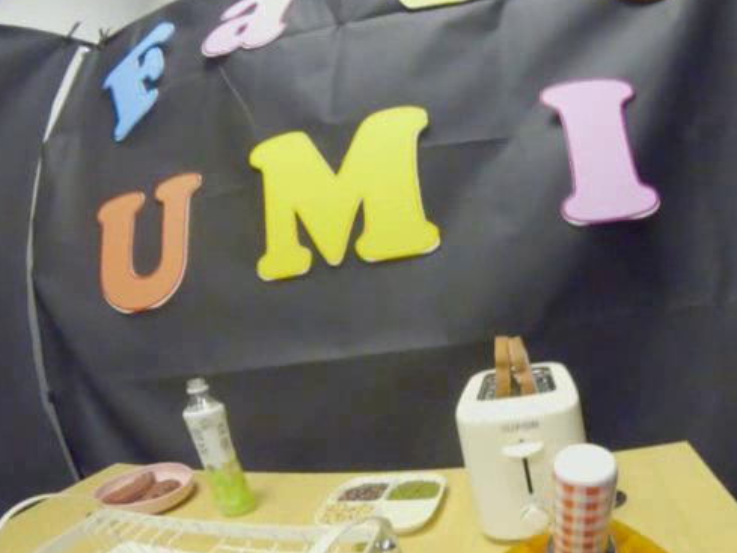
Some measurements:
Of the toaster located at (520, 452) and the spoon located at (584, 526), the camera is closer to the spoon.
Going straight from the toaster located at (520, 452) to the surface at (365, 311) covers 482 millimeters.
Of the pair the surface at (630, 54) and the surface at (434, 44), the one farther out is the surface at (434, 44).
